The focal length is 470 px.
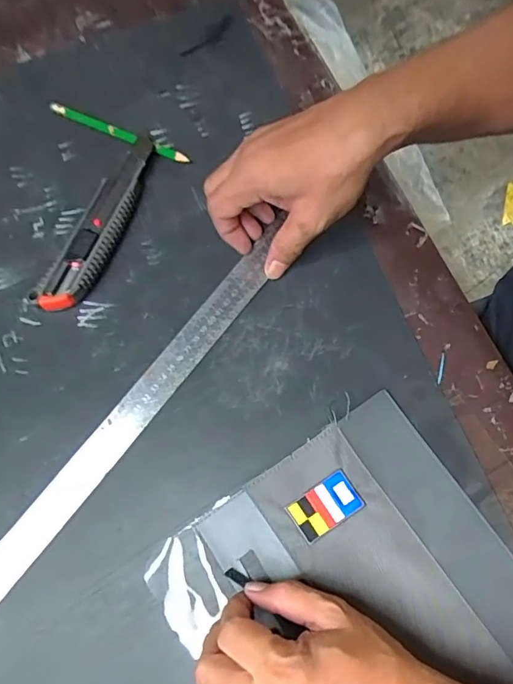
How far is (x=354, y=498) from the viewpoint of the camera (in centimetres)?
32.3

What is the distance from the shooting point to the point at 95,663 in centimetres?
31.3

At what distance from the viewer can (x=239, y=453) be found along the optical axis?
35.3 centimetres

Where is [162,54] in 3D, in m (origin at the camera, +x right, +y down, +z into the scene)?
(-0.078, -0.260, 0.512)

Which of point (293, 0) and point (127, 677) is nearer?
point (127, 677)

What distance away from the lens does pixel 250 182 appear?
13.92 inches

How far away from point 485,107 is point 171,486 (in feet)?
1.135

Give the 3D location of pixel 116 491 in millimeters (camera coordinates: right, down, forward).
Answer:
(-99, 114, 353)

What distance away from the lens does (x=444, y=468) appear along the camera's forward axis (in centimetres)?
32.3

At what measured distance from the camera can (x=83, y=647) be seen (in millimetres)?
318

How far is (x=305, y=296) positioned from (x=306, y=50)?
25.9 centimetres

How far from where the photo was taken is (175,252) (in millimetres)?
429

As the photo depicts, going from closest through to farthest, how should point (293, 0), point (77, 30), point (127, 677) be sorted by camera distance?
point (127, 677), point (77, 30), point (293, 0)

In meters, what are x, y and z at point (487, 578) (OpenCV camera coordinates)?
(0.163, 0.167, 0.288)

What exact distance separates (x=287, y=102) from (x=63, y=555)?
0.428 metres

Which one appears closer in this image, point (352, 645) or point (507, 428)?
point (352, 645)

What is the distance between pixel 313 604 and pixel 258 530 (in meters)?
0.071

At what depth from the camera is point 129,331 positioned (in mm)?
405

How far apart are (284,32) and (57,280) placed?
325mm

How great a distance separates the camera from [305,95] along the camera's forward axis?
0.478 meters

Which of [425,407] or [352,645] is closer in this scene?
[352,645]

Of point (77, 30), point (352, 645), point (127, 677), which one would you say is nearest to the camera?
point (352, 645)

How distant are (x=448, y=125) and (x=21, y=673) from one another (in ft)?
1.569
